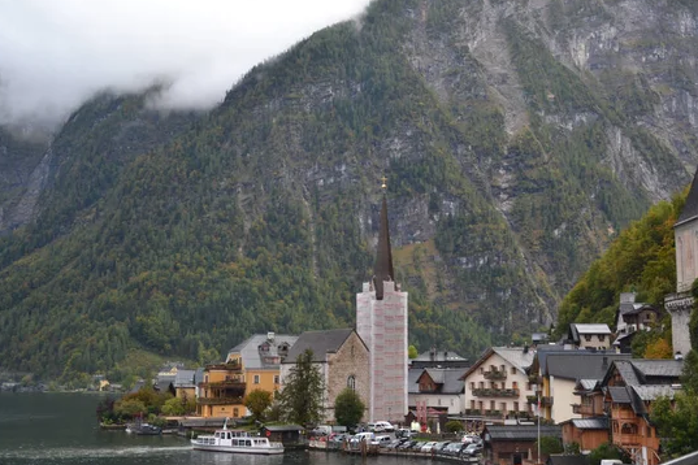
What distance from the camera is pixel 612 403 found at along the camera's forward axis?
63.3 meters

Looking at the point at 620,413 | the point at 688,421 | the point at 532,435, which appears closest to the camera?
the point at 688,421

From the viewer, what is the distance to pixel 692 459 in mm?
13928

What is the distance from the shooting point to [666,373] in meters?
62.4

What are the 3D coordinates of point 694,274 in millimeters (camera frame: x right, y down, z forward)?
(26802, 3274, 69264)

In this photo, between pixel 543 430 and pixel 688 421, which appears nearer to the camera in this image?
pixel 688 421

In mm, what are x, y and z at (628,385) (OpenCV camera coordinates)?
(19514, 10664, 62426)

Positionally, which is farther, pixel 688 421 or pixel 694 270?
pixel 694 270

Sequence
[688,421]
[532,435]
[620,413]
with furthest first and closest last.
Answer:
[532,435]
[620,413]
[688,421]

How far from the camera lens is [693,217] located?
227 feet

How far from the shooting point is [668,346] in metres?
77.8

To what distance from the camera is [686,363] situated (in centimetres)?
5998

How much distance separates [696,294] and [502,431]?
71.9 feet

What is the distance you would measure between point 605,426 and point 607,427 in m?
0.39

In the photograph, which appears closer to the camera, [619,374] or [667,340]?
[619,374]

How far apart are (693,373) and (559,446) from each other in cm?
1906

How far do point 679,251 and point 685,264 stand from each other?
7.72 feet

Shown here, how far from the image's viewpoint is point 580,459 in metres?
66.1

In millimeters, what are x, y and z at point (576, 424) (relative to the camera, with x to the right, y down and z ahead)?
(17537, 14780, 68943)

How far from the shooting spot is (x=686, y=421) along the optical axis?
46.0 m

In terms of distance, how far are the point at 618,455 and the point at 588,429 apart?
6641 millimetres

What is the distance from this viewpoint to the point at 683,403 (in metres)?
47.3

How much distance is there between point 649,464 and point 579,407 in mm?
15341
